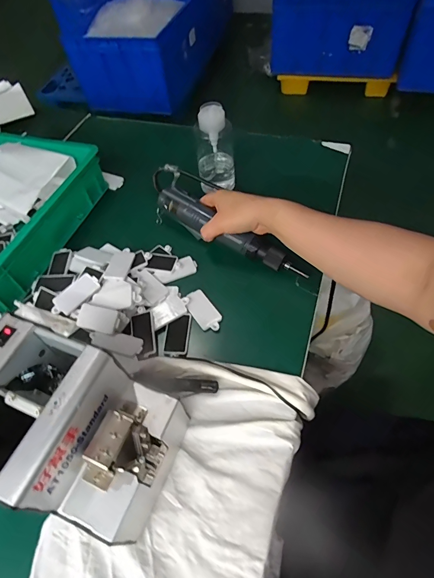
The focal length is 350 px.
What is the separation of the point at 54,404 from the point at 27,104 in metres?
0.774

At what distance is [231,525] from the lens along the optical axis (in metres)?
0.339

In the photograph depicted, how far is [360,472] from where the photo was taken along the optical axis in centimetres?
43.4

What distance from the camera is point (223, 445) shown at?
1.253 ft

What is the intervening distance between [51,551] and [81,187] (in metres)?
0.494

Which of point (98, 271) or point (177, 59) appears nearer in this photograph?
point (98, 271)

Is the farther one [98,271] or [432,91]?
[432,91]

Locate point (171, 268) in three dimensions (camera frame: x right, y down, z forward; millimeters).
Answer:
(-67, -30, 513)

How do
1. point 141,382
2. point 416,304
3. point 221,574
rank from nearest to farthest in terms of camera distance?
point 221,574
point 416,304
point 141,382

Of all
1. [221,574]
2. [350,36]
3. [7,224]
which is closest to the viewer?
[221,574]

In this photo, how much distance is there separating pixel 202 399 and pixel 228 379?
0.124 feet

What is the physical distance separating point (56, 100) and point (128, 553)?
2165 millimetres

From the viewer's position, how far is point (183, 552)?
33.0 centimetres

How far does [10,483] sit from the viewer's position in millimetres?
246

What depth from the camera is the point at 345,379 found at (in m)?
1.055

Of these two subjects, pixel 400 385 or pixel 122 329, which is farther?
pixel 400 385

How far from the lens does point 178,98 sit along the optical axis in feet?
5.578

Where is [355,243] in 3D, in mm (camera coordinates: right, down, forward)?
(161, -53, 402)

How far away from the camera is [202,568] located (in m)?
0.322

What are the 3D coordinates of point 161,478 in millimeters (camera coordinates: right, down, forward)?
(-59, 201, 364)

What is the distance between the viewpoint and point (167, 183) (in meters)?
0.558

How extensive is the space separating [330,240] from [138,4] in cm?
187.7

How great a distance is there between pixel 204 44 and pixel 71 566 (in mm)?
2179
